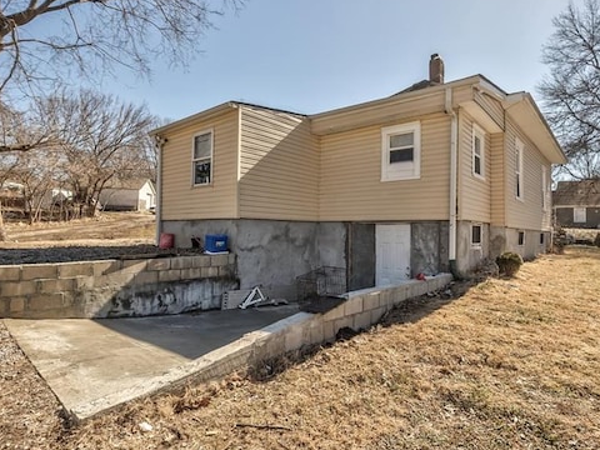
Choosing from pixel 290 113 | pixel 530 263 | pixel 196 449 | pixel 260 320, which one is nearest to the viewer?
pixel 196 449

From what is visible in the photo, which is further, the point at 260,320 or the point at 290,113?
the point at 290,113

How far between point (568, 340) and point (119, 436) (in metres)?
4.98

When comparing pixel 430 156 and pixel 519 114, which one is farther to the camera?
pixel 519 114

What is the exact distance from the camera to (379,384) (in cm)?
385

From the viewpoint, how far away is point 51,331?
18.2 feet

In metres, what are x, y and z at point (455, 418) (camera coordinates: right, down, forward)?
(1.27, 1.57, 3.18)

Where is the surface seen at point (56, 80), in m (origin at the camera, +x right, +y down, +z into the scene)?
(-5.67, -3.39, 9.49)

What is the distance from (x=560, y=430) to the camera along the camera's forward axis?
2873 millimetres

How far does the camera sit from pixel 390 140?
360 inches

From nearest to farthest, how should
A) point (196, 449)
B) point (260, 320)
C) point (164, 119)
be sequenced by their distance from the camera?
point (196, 449) → point (260, 320) → point (164, 119)

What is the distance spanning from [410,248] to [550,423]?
601 cm

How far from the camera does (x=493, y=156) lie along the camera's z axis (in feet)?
33.2

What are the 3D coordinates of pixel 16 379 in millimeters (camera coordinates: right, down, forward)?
(-2600, 1419, 3799)

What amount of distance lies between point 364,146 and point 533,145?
7.72 m

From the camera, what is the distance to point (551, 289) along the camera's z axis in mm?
7703

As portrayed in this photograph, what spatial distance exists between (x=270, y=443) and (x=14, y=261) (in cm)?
623

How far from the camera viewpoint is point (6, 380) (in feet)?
12.3

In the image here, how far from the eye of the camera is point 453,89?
7758mm

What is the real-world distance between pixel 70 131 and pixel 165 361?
14820mm

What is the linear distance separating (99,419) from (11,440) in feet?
1.72

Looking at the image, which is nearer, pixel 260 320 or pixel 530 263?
pixel 260 320

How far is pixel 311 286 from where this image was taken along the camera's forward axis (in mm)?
10311
